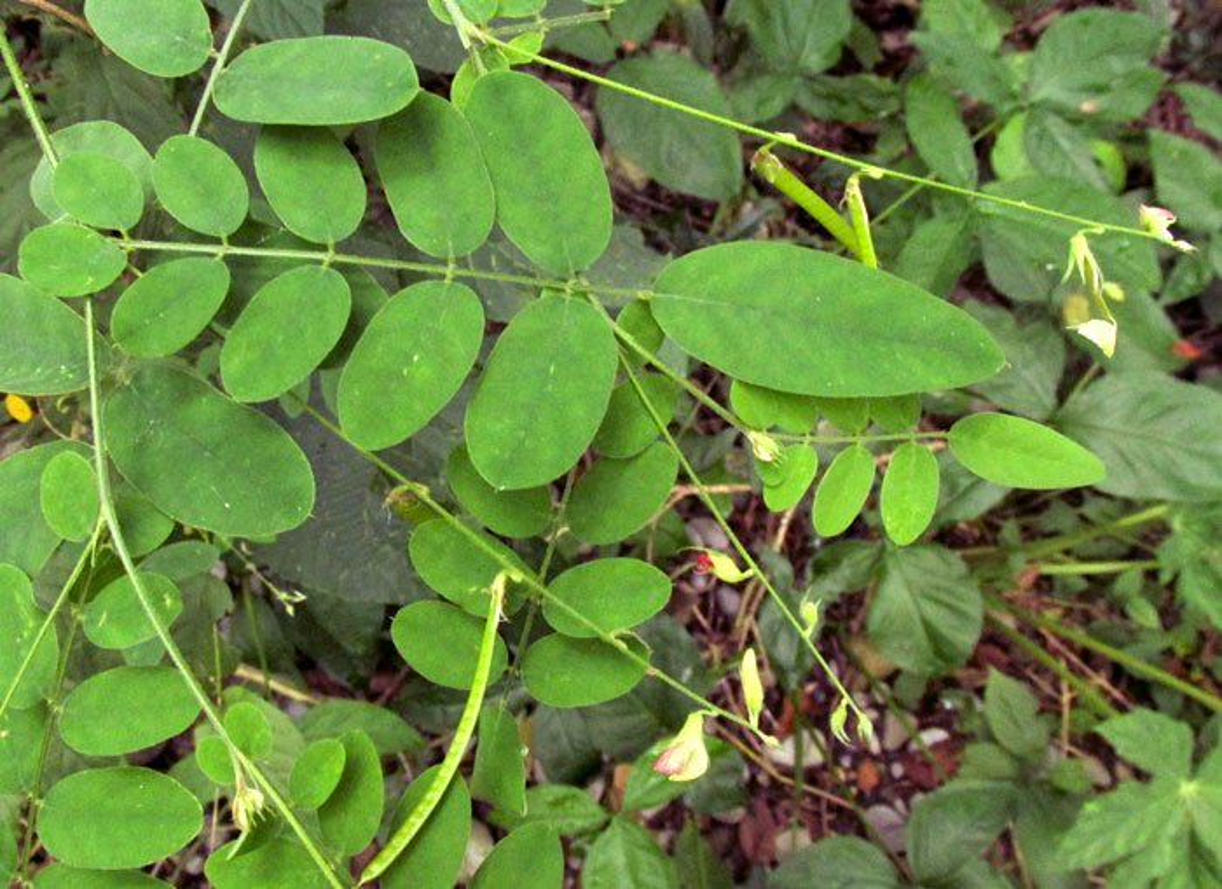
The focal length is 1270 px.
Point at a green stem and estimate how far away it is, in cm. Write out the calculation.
Pixel: (816, 149)
Opposite edges: (480, 34), (1156, 238)
Size in pixels = sqrt((1156 - 480)**2 + (238 - 34)**2) = 706 px
True size ~ 9.9 cm
Depth = focal length * true size / size in pixels = 1270 * 9.9 / 706 = 17.8 cm
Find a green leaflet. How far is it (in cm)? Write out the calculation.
Pixel: (821, 308)
Opposite edges: (657, 290), (1002, 357)
Size in pixels = sqrt((1002 - 657)**2 + (357 - 290)**2) = 351 px
True size ~ 4.9 cm
Depth = focal length * true size / size in pixels = 1270 * 4.9 / 351 = 17.7 cm
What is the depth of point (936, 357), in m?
0.175
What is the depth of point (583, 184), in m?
0.183
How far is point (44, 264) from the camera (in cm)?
18.2
